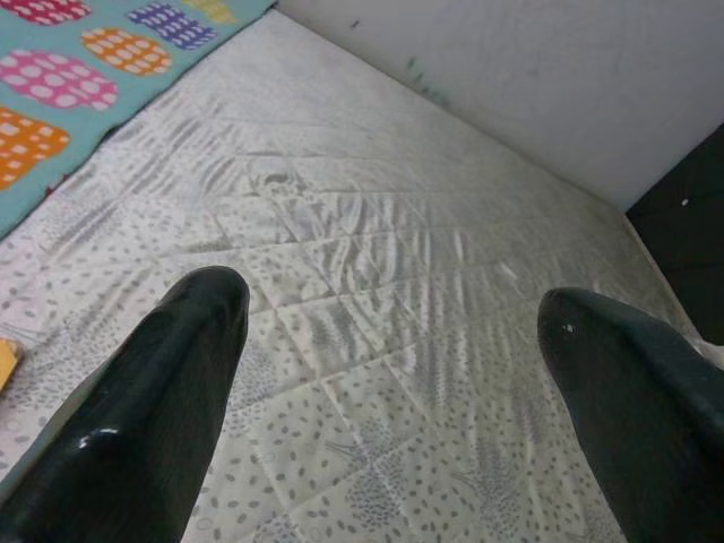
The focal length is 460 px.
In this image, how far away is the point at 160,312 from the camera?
0.078m

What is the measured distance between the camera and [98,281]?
0.427 m

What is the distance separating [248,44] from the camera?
36.30 inches

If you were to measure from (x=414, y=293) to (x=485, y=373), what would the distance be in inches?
5.63

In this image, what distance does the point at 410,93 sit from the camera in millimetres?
1210

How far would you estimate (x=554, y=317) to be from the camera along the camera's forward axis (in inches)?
3.69

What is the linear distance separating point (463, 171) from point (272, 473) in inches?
32.02

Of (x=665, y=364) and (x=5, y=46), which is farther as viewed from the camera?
(x=5, y=46)

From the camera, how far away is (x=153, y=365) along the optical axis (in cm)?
6.5

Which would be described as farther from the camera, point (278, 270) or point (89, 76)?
point (89, 76)

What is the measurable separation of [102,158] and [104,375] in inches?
22.05

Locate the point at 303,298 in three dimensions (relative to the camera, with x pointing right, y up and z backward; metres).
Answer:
(-0.073, -0.029, -0.540)

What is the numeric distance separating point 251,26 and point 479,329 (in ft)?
2.653

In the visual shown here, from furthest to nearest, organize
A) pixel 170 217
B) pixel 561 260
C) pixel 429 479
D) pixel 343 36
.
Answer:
1. pixel 343 36
2. pixel 561 260
3. pixel 170 217
4. pixel 429 479

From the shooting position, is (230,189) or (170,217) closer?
(170,217)

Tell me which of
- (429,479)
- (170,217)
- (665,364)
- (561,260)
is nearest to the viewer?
(665,364)

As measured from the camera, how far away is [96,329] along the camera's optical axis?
0.397 metres

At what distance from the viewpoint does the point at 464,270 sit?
0.748 meters

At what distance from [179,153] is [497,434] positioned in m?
0.535

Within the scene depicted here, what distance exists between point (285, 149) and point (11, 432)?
528mm

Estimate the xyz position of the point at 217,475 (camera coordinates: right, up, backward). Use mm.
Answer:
(-118, -161, -365)

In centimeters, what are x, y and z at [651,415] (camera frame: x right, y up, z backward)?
(4.1, -2.0, -6.5)

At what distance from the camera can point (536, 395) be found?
629 mm
